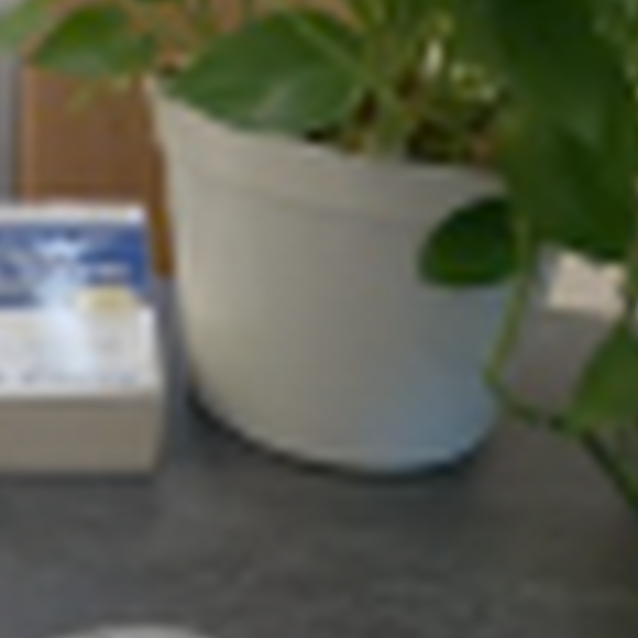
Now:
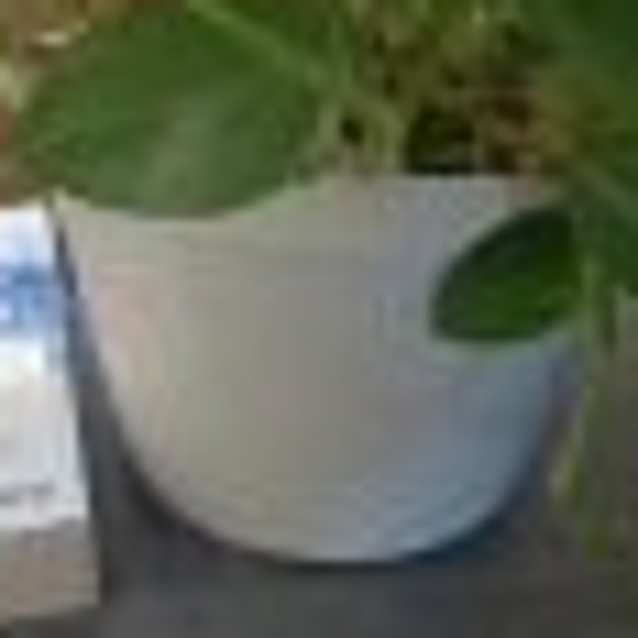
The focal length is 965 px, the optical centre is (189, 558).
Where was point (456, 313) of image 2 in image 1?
[436, 263]
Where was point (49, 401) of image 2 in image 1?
[138, 325]
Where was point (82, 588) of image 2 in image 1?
[148, 450]
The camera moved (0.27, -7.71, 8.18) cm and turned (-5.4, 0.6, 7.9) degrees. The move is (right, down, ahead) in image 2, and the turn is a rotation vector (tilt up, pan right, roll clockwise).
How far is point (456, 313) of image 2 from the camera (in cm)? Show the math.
In image 1: (436, 263)
Lens distortion: too large to triangulate
Depth by eye ≈ 19.5 cm
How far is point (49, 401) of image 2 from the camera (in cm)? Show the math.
In image 1: (138, 325)
Lens distortion: small
Corrected for the turn = (138, 325) rotated by (5.4, -0.6, -7.9) degrees = (88, 237)
Disparity in y = 237 − 401 = -164 px
Pixels from centre = 237 − 558 = -321 px
Depth = (focal length × move down − pixels from centre × move ahead) / disparity = (965 × (-7.71) − (-321) × 8.18) / (-164) = (-7440.15 − (-2625.78)) / (-164) = -4814.37 / (-164) = 29.4 cm
